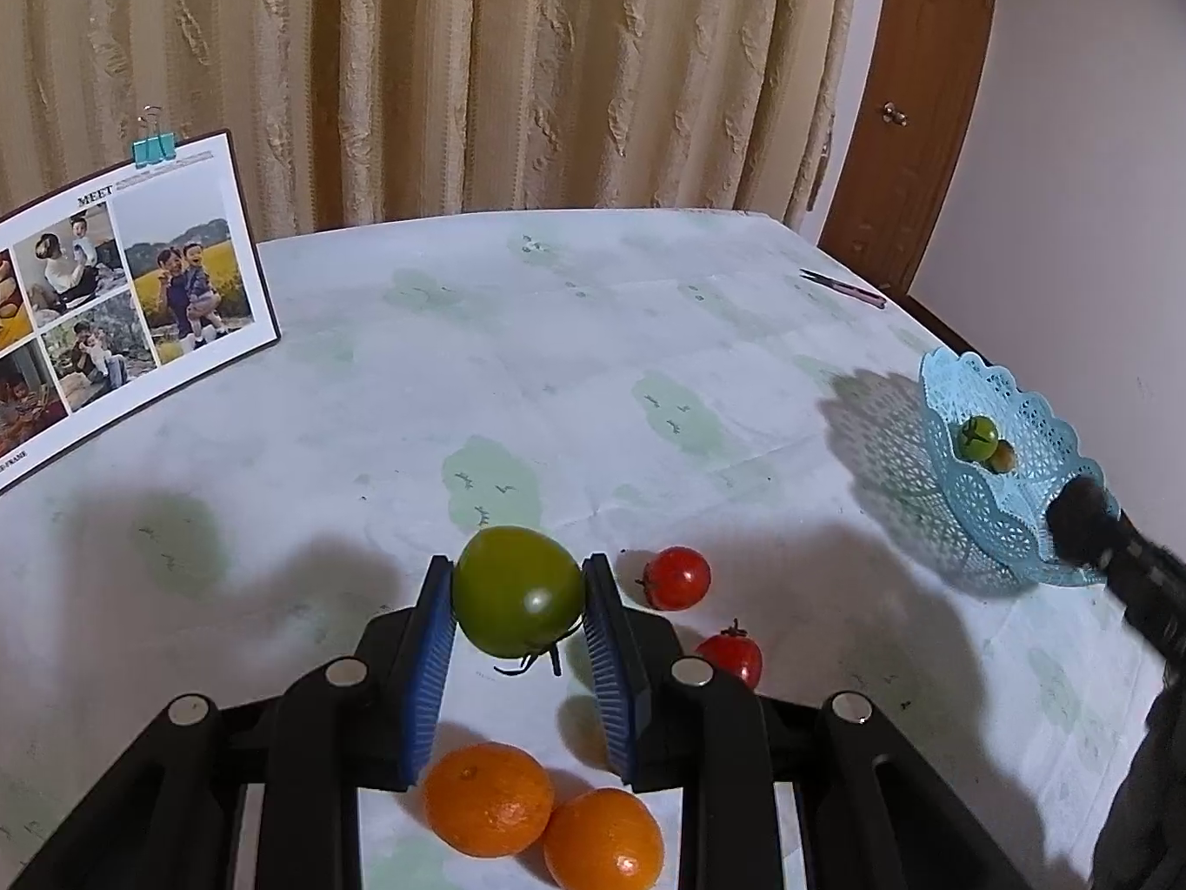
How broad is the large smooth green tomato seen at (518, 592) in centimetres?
3
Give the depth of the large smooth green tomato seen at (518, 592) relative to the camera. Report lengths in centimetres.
11
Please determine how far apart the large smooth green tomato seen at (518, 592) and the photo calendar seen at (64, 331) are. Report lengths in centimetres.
29
